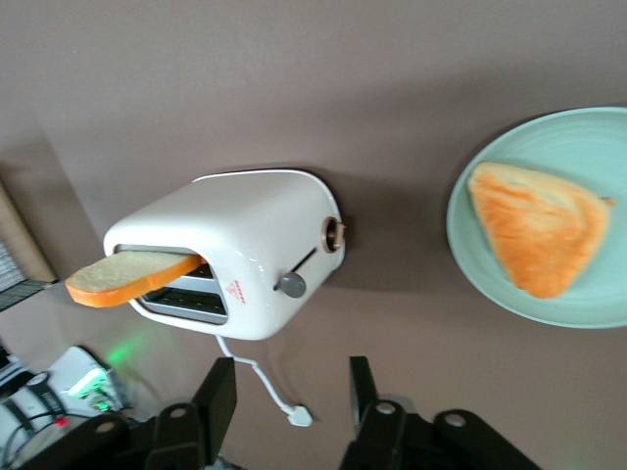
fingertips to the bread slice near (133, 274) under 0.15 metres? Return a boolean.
False

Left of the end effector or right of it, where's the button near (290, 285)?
Left

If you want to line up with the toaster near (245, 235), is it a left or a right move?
Left

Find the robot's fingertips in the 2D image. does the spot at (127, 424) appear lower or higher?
Lower

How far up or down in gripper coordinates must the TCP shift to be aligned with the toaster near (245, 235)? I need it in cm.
Up: 3.2 centimetres

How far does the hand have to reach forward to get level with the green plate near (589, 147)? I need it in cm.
~14.9 centimetres

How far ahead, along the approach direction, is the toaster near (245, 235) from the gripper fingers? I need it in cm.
~16.8 centimetres

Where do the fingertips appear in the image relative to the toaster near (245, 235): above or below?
Below

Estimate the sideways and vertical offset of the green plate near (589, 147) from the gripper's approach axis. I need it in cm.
Right: 21.8 centimetres; up: 10.4 centimetres

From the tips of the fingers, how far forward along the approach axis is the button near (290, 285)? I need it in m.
~0.162 metres

